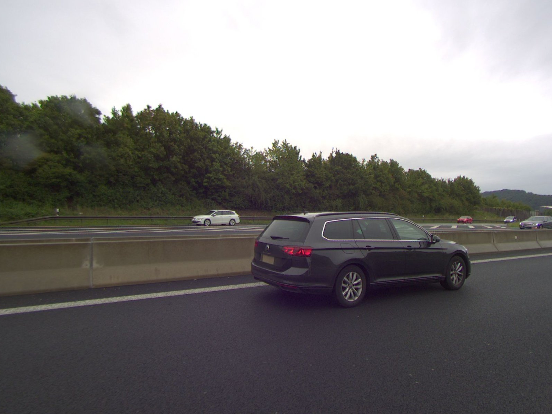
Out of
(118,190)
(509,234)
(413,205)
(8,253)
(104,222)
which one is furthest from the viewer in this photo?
(413,205)

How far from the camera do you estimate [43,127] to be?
32.0 metres

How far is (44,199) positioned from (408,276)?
1323 inches

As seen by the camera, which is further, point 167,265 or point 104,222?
point 104,222

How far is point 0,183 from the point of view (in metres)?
28.1

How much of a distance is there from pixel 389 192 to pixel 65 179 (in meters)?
54.0

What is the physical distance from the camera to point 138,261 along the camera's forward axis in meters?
6.62

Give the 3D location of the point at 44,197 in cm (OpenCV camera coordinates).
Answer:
(-2109, -86, 3014)

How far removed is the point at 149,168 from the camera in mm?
37194

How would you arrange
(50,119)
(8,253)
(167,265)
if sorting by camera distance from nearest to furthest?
(8,253)
(167,265)
(50,119)

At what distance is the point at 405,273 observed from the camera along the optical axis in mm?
6083

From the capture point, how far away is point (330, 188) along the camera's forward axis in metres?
55.1

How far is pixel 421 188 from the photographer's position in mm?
75493

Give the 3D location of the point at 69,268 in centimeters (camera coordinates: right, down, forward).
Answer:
(-368, 106, 591)

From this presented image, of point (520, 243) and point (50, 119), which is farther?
point (50, 119)

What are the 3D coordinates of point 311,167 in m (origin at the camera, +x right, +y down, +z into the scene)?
(5.68, -6.08, 54.61)

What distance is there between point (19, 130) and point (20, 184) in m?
8.95

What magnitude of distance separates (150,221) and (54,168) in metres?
9.66

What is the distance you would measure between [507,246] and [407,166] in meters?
67.9

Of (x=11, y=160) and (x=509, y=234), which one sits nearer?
(x=509, y=234)

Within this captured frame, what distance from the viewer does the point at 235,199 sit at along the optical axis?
4329cm

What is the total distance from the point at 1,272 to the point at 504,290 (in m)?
8.98

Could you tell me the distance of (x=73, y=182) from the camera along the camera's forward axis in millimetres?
32220
